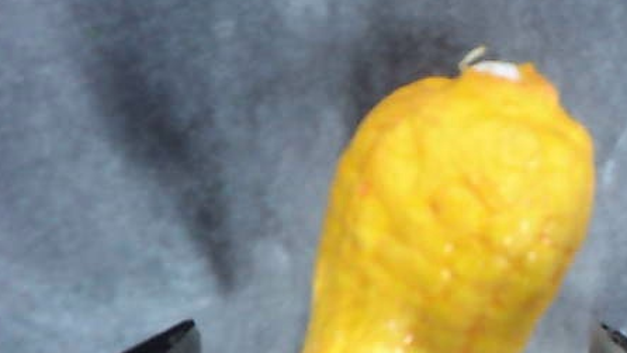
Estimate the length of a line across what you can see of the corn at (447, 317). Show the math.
Real size ≈ 3.9 cm
Edge pixels: (313, 286), (529, 337)
Apparent size = √((529 - 313)² + (337 - 286)²) = 222 px
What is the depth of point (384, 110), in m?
0.101
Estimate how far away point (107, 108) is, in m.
0.133
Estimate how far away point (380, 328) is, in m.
0.101
